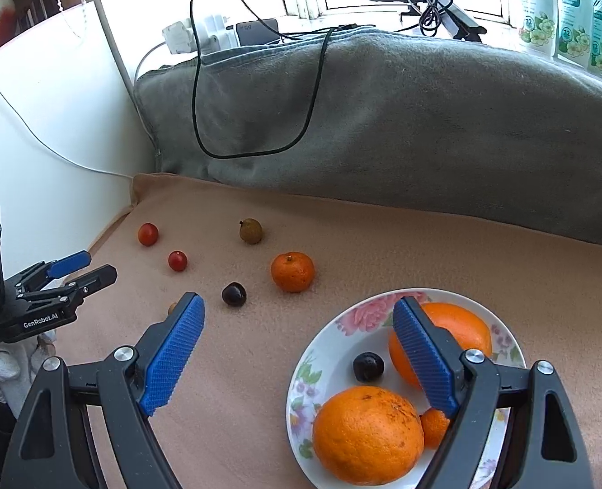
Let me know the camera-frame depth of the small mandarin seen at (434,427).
~0.137 m
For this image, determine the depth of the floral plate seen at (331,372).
~0.197 m
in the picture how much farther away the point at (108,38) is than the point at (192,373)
~0.049 m
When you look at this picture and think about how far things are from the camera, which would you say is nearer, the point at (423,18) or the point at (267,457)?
the point at (267,457)
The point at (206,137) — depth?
~0.343 m
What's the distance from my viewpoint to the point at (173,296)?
~0.299 m
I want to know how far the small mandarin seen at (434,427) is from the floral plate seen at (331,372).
~0.090 m
